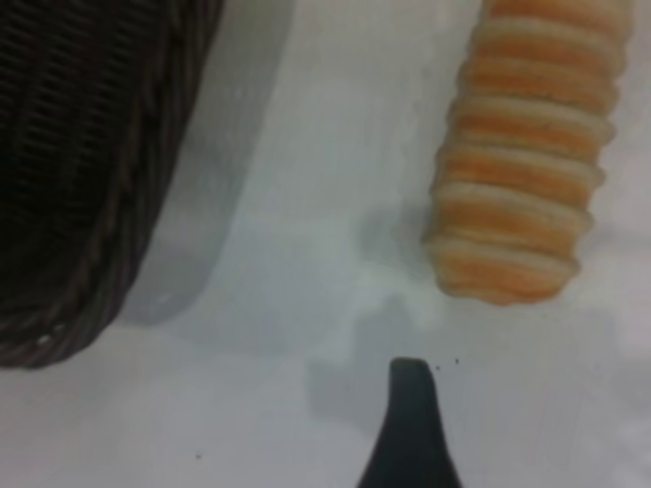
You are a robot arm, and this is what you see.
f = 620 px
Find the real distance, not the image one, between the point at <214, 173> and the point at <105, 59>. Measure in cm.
6.9 cm

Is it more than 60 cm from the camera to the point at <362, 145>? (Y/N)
N

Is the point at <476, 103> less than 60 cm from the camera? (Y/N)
Y

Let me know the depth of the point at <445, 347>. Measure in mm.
269 mm

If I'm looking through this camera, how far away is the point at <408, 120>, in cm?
27.6 cm

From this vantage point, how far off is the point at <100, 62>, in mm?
276 mm

